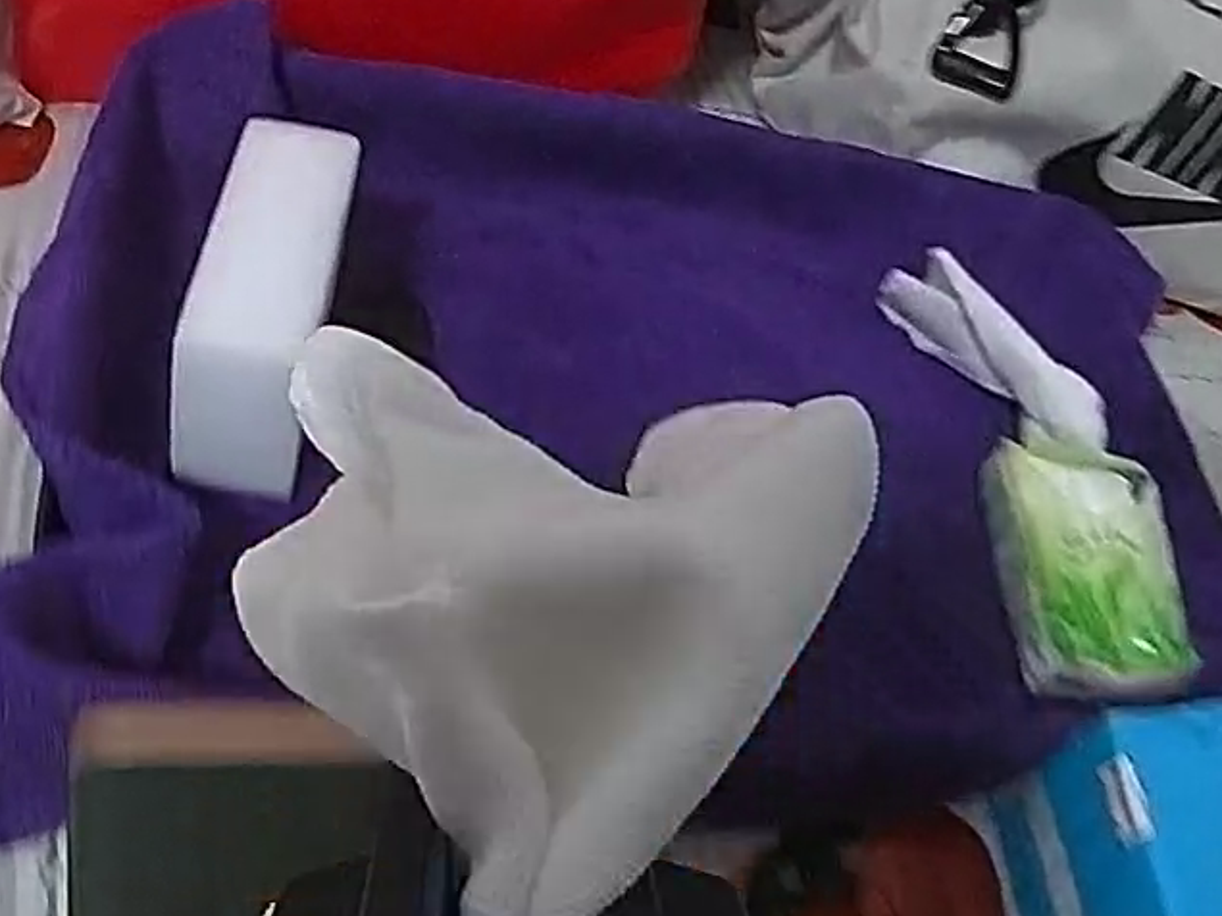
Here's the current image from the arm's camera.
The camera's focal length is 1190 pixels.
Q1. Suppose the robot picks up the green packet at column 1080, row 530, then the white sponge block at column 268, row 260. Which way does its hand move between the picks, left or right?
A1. Left

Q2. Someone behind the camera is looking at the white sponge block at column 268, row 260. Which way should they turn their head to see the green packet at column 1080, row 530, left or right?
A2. Right

